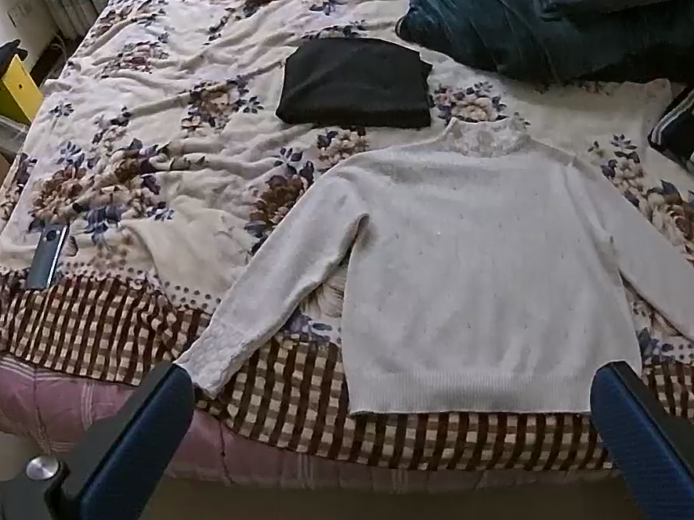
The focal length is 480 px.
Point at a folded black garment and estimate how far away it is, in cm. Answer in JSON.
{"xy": [355, 81], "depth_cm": 97.1}
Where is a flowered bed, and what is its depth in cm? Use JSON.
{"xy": [168, 130], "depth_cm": 93.8}
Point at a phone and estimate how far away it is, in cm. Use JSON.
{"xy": [47, 257], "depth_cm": 77.2}
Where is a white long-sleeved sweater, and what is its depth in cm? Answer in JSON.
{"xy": [482, 272], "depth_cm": 76.2}
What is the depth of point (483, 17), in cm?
100.1
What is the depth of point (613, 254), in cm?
77.3
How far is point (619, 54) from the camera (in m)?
0.956
